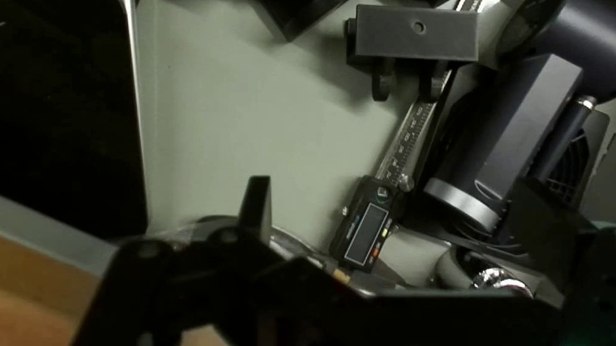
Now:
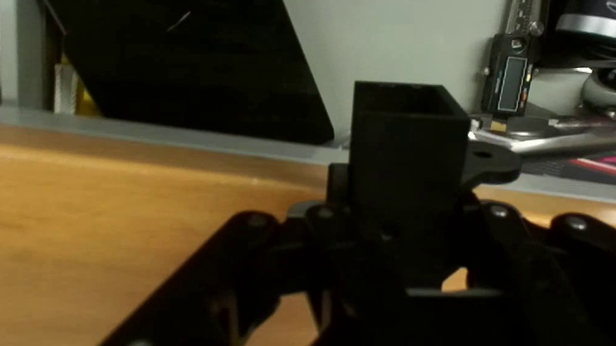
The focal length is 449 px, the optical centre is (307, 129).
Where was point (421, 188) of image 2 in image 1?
out of view
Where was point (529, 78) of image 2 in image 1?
[385, 233]
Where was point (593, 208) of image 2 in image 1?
out of view
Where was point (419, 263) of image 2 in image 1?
out of view
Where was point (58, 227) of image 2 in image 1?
out of view
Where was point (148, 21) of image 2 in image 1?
out of view
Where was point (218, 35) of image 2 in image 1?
[35, 64]
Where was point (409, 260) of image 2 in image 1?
out of view
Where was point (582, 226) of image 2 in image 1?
on the gripper
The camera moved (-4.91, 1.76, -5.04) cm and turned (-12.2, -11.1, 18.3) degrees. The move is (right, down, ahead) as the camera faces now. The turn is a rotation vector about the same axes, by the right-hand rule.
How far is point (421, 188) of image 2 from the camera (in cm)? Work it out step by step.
In image 1: out of view, so can't triangulate
Depth by eye: about 13.3 cm
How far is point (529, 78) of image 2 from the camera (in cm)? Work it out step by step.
In image 1: (385, 233)
Lens distortion: small
Without the rotation = (385, 233) rotated by (12.2, 11.1, -18.3) degrees = (490, 95)
Parallax in x = 490 - 529 = -39 px
Pixels from centre = 490 - 307 = 183 px
Depth = (focal length * move right - pixels from centre * move ahead) / parallax = (449 * (-4.91) - 183 * (-5.04)) / (-39) = (-2204.59 - (-922.32)) / (-39) = -1282.27 / (-39) = 32.9 cm
